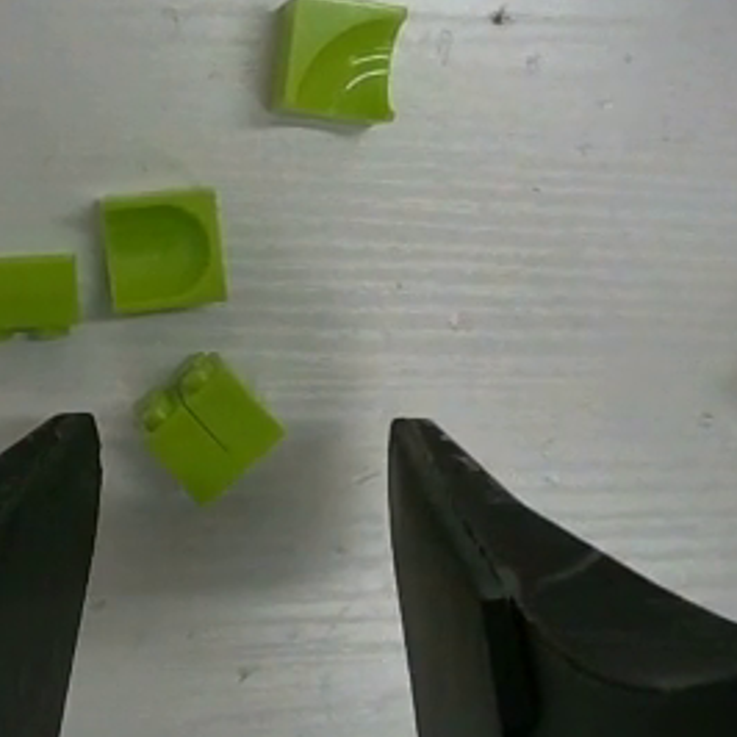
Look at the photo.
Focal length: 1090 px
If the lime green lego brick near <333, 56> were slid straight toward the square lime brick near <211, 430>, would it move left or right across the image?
Left.
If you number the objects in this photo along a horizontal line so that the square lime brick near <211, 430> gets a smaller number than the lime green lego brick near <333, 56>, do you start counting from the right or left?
Left.
